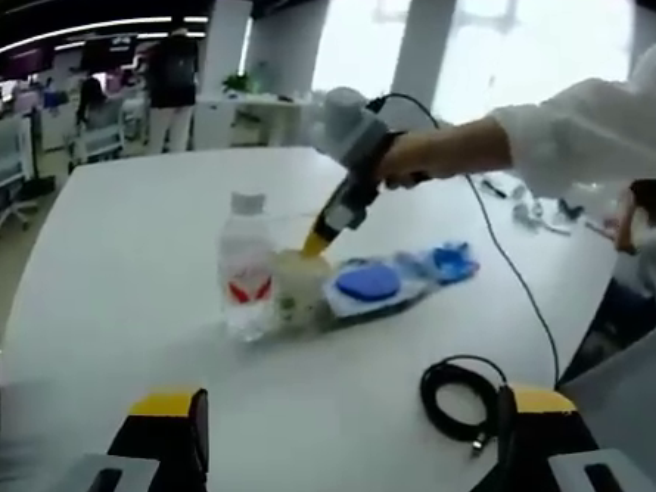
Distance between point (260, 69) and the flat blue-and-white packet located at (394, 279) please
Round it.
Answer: 621 centimeters
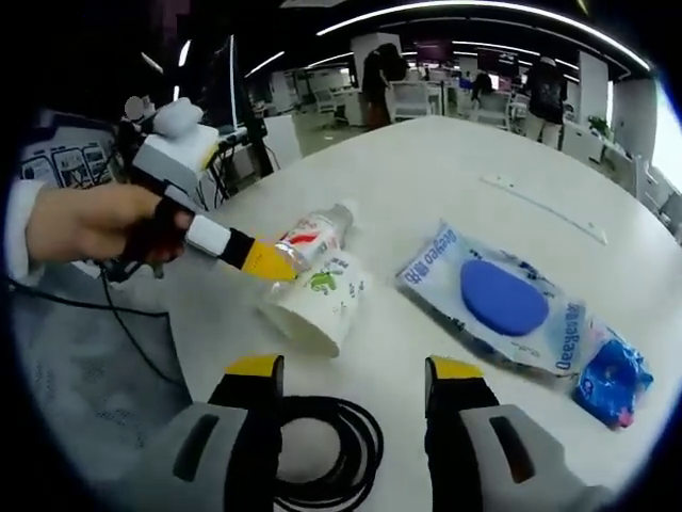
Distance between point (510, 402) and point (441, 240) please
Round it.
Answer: 19 centimeters
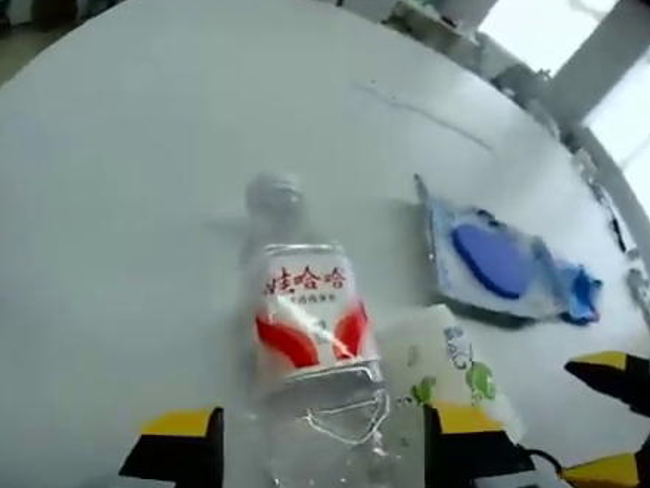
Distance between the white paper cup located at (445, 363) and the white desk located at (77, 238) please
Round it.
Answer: 21 centimeters
